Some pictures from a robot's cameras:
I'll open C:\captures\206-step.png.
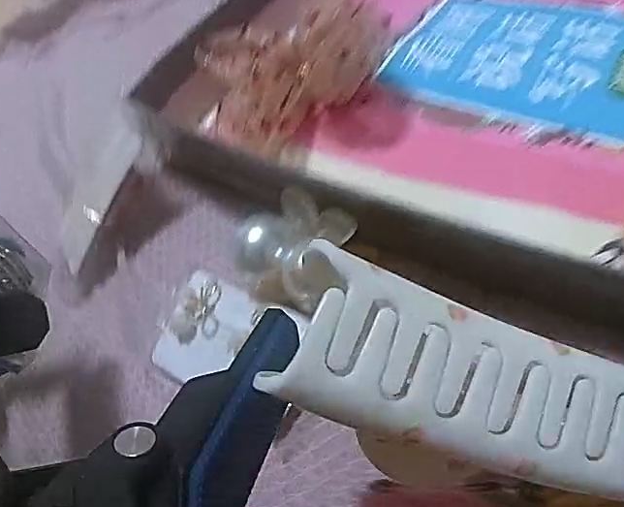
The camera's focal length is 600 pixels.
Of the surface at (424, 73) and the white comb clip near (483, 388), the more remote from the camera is the surface at (424, 73).
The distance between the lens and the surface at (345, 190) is eighteen centimetres.
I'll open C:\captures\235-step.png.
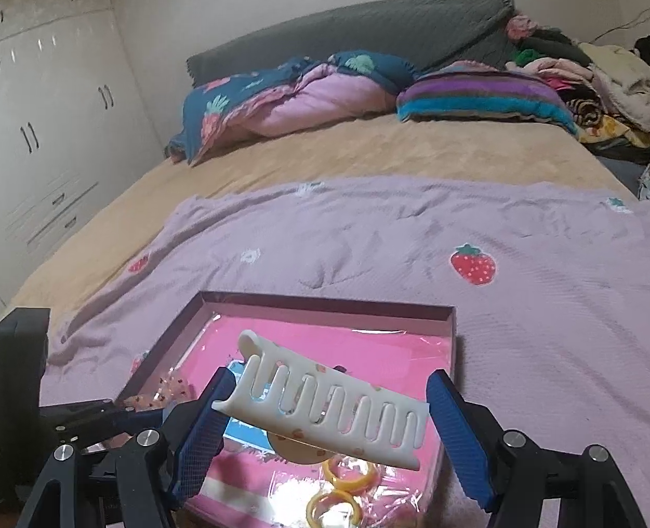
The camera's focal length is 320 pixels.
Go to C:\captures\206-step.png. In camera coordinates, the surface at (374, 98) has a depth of twenty-six centimetres.
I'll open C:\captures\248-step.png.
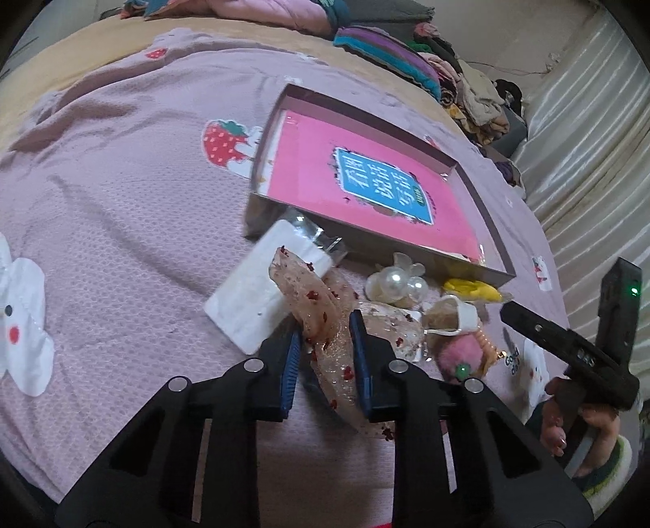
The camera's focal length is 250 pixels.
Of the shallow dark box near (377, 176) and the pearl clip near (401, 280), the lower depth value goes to the pearl clip.
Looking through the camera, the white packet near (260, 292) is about thirteen centimetres away.
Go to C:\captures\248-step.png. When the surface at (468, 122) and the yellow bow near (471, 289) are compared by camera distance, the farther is the surface at (468, 122).
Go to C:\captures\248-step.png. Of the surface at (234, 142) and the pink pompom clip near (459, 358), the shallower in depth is the pink pompom clip near (459, 358).
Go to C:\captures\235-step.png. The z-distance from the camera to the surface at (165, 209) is eighty-seven centimetres.
